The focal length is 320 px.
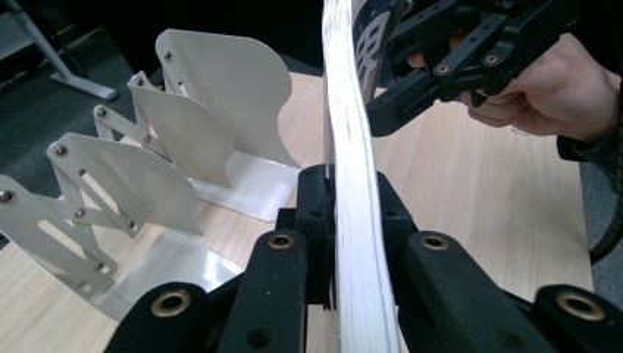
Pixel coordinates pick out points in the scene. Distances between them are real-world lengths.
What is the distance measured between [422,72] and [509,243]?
24.4 centimetres

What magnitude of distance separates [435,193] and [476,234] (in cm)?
6.4

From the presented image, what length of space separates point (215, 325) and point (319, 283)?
0.091 ft

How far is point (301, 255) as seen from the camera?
0.222 feet

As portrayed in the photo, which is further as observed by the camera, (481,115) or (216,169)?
(216,169)

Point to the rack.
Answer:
(160, 147)

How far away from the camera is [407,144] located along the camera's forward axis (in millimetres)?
427

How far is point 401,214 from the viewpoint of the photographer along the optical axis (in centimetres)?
8.1

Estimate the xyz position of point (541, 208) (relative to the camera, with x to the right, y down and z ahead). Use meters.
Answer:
(0.253, 0.035, 0.349)

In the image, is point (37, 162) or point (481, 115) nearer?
point (481, 115)

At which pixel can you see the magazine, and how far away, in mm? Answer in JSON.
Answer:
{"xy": [351, 147], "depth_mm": 77}

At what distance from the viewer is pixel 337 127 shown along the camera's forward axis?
0.265 ft

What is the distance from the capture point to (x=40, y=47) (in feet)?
5.59

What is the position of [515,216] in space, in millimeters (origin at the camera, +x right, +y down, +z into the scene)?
(221, 44, 345)

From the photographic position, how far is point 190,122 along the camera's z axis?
0.31 metres

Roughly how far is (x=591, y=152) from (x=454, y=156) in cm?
17.3

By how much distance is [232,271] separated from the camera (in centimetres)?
33.4

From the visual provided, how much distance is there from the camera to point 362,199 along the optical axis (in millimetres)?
69
